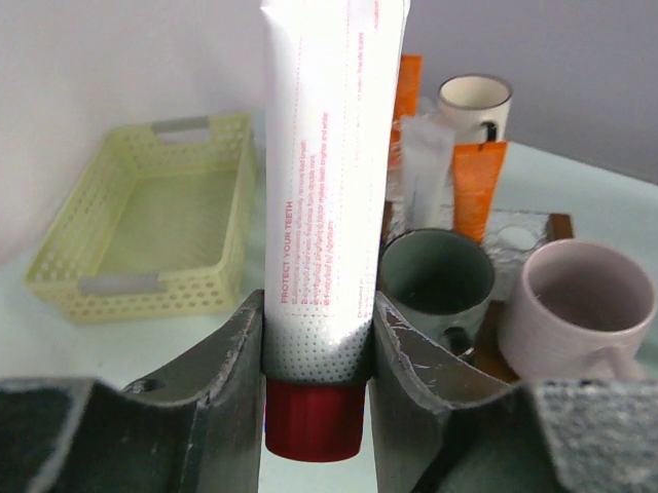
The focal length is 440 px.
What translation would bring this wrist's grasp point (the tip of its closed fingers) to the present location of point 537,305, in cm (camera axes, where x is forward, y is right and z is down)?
(16.5, 15.0, 2.3)

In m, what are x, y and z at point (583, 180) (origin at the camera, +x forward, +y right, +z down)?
(0.564, 0.326, -0.085)

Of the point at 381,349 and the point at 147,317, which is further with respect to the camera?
the point at 147,317

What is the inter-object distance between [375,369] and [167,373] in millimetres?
60

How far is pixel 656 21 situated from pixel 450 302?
17.33 inches

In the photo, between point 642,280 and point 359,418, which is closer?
point 359,418

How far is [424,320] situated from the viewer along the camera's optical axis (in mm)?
321

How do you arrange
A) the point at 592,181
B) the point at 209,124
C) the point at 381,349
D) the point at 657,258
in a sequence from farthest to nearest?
the point at 209,124 → the point at 592,181 → the point at 657,258 → the point at 381,349

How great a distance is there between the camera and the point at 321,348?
11.7 cm

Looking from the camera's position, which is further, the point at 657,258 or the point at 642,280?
the point at 657,258

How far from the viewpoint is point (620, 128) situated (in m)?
0.614

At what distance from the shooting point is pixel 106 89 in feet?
1.978

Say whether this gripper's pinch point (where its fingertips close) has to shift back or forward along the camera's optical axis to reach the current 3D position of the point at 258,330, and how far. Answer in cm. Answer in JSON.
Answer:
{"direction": "back", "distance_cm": 3.7}

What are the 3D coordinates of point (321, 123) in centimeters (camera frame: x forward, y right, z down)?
(11.3, -0.2, -3.1)

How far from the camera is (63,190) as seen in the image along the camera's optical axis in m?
0.610

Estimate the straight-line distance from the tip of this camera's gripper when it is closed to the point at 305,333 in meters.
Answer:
0.033

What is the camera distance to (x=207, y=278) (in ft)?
1.402

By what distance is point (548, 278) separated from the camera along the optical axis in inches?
14.36

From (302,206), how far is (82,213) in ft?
1.672

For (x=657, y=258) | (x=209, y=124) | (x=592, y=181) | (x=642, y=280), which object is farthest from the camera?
(x=209, y=124)

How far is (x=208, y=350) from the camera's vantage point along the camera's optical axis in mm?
93

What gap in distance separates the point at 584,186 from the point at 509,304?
0.960ft

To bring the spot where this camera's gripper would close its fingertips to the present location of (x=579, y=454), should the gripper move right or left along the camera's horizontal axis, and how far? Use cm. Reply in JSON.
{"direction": "right", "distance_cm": 1.9}

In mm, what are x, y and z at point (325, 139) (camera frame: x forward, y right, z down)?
(114, -1, -28)

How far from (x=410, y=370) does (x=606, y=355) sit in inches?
11.16

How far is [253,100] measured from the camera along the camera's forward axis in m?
0.808

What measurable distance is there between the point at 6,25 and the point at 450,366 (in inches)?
24.65
